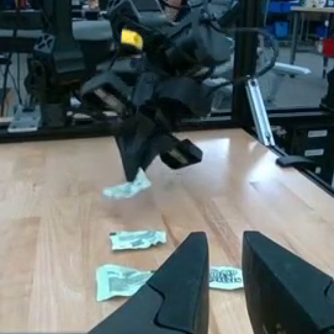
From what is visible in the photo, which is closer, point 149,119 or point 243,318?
point 243,318

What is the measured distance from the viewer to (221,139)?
29.32 inches

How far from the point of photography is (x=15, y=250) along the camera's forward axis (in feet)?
1.369

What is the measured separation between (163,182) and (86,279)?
224 mm

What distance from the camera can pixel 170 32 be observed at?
50.9 cm

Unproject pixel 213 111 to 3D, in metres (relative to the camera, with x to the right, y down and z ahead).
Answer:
(0.102, -0.119, 0.861)

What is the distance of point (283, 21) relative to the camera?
4.245 metres

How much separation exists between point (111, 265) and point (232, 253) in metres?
0.123

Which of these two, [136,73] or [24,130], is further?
[24,130]

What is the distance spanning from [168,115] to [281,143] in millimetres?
413

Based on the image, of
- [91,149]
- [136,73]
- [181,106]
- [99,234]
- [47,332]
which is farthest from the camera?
[91,149]

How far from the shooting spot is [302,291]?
0.227 ft

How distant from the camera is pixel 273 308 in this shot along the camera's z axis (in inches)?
3.06

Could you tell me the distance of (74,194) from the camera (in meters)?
0.539

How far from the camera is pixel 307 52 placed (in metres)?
4.148

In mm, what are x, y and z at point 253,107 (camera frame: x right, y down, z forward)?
(166, -113, 762)

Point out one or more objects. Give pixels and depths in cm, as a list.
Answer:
- packet (130, 185): 52.6 cm

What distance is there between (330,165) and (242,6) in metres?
0.395
